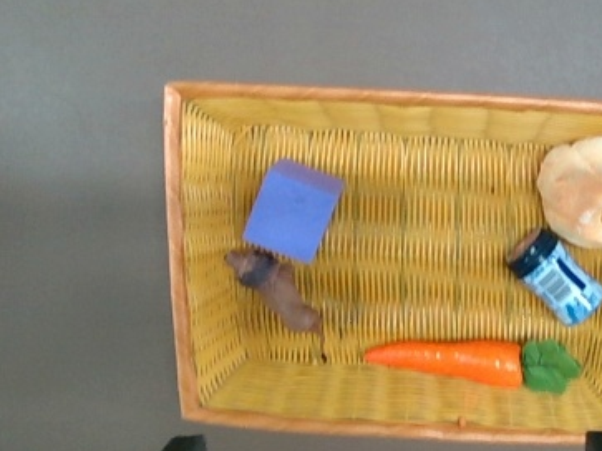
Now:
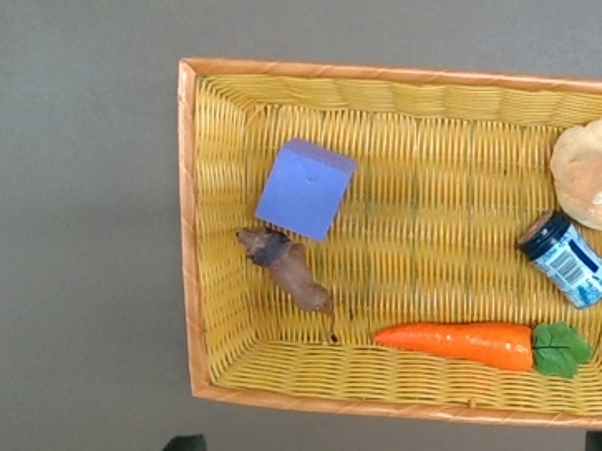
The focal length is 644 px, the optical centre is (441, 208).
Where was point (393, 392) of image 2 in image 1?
[383, 411]
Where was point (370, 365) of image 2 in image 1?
[360, 384]
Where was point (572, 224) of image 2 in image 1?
[560, 242]
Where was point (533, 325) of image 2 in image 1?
[522, 343]
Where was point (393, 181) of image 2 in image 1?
[381, 200]
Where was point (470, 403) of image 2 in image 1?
[459, 422]
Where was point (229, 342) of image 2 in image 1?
[219, 363]
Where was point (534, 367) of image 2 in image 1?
[524, 384]
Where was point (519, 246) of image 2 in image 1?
[508, 264]
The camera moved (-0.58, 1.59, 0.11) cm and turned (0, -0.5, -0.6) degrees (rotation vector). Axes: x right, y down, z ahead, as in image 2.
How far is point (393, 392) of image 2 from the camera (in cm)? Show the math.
In image 1: (383, 411)
Lens distortion: small
Corrected for the turn = (383, 411) rotated by (0, 0.5, 0.6) degrees = (387, 410)
Parallax in y = 410 - 392 = 18 px
Pixels from centre = 410 - 208 = 202 px
Depth = (focal length * move down - pixels from centre * move ahead) / parallax = (644 * 1.59 - 202 * 0.11) / 18 = (1023.96 - 22.22) / 18 = 1001.74 / 18 = 55.7 cm
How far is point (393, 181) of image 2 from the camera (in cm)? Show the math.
In image 1: (381, 200)
Lens distortion: small
Corrected for the turn = (381, 200) rotated by (0, 0.5, 0.6) degrees = (387, 199)
Parallax in y = 199 - 181 = 18 px
Pixels from centre = 199 - 208 = -9 px
Depth = (focal length * move down - pixels from centre * move ahead) / parallax = (644 * 1.59 - (-9) * 0.11) / 18 = (1023.96 - (-0.99)) / 18 = 1024.95 / 18 = 56.9 cm
